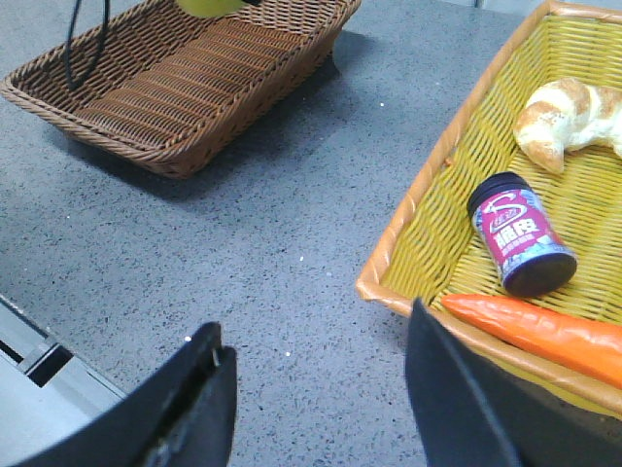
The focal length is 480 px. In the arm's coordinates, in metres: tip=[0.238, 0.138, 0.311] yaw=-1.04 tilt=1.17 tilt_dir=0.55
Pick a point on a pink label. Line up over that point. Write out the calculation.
Pink label: pixel (515, 224)
Going straight down, the gripper lands: below the picture
Error right in the picture ≈ 0.127 m
Error up in the picture ≈ 0.169 m
Picture right, in the arm's axes = (cos(yaw), sin(yaw)) = (cos(-1.04), sin(-1.04)) = (0.506, -0.862)
Picture up, in the arm's axes = (-sin(yaw), cos(yaw)) = (0.862, 0.506)
Move = error right × picture right + error up × picture up = 0.127 × (0.506, -0.862) + 0.169 × (0.862, 0.506) = (0.210, -0.024) m
Target = tip + move = (0.238, 0.138) + (0.210, -0.024) = (0.448, 0.114) m
Distance to move = √(0.210² + (-0.024)²) = 0.211 m
Already lined up (within 0.02 m)? 0.211 ≥ 0.02, so no
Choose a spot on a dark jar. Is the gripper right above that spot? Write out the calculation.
Dark jar: pixel (535, 262)
Going straight down, the gripper lands: below the picture
Error right in the picture ≈ 0.130 m
Error up in the picture ≈ 0.138 m
Picture right, in the arm's axes = (cos(yaw), sin(yaw)) = (cos(-1.04), sin(-1.04)) = (0.506, -0.862)
Picture up, in the arm's axes = (-sin(yaw), cos(yaw)) = (0.862, 0.506)
Move = error right × picture right + error up × picture up = 0.130 × (0.506, -0.862) + 0.138 × (0.862, 0.506) = (0.185, -0.042) m
Target = tip + move = (0.238, 0.138) + (0.185, -0.042) = (0.423, 0.096) m
Distance to move = √(0.185² + (-0.042)²) = 0.190 m
Lined up (within 0.02 m)? 0.190 ≥ 0.02, so no
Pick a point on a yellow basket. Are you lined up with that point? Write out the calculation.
Yellow basket: pixel (431, 255)
Going straight down, the gripper lands: below the picture
Error right in the picture ≈ 0.072 m
Error up in the picture ≈ 0.163 m
Picture right, in the arm's axes = (cos(yaw), sin(yaw)) = (cos(-1.04), sin(-1.04)) = (0.506, -0.862)
Picture up, in the arm's axes = (-sin(yaw), cos(yaw)) = (0.862, 0.506)
Move = error right × picture right + error up × picture up = 0.072 × (0.506, -0.862) + 0.163 × (0.862, 0.506) = (0.177, 0.020) m
Target = tip + move = (0.238, 0.138) + (0.177, 0.020) = (0.415, 0.158) m
Distance to move = √(0.177² + 0.020²) = 0.178 m
Lined up (within 0.02 m)? 0.178 ≥ 0.02, so no
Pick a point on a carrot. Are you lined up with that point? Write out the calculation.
Carrot: pixel (581, 344)
Going straight down, the gripper lands: below the picture
Error right in the picture ≈ 0.142 m
Error up in the picture ≈ 0.088 m
Picture right, in the arm's axes = (cos(yaw), sin(yaw)) = (cos(-1.04), sin(-1.04)) = (0.506, -0.862)
Picture up, in the arm's axes = (-sin(yaw), cos(yaw)) = (0.862, 0.506)
Move = error right × picture right + error up × picture up = 0.142 × (0.506, -0.862) + 0.088 × (0.862, 0.506) = (0.148, -0.078) m
Target = tip + move = (0.238, 0.138) + (0.148, -0.078) = (0.386, 0.060) m
Distance to move = √(0.148² + (-0.078)²) = 0.167 m
Lined up (within 0.02 m)? 0.167 ≥ 0.02, so no
